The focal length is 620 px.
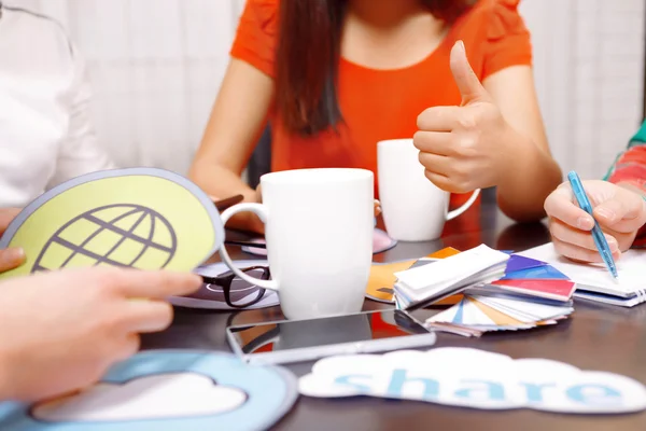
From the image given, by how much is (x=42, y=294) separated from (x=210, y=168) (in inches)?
33.2

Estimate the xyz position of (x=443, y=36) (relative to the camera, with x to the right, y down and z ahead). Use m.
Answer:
(0.27, -0.40, 1.38)

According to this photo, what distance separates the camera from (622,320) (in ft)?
1.76

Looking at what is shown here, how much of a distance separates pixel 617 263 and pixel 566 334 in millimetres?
213

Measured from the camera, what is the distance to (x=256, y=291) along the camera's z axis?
25.1 inches

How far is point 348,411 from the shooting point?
389 mm

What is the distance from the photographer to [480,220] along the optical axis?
3.43 feet

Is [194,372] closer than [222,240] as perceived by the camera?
Yes

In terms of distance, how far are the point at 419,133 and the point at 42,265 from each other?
0.48m

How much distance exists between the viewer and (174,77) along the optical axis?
1.63 meters

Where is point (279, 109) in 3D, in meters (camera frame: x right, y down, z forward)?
(-0.10, -0.24, 1.37)

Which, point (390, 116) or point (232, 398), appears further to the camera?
point (390, 116)

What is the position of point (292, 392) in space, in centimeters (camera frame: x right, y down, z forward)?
(-2, 12, 41)

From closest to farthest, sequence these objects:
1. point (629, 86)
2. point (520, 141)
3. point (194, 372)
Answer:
point (194, 372)
point (520, 141)
point (629, 86)

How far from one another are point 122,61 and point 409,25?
29.2 inches

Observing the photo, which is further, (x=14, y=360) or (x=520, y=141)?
(x=520, y=141)

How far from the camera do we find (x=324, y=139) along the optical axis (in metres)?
1.40

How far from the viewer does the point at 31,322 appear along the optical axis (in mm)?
375

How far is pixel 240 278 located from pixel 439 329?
0.22m

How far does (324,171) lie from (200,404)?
0.96 feet

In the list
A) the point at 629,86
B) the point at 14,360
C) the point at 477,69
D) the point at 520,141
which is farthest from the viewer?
the point at 629,86

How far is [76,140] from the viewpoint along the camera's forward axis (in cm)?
137

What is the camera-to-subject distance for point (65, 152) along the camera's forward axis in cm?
135
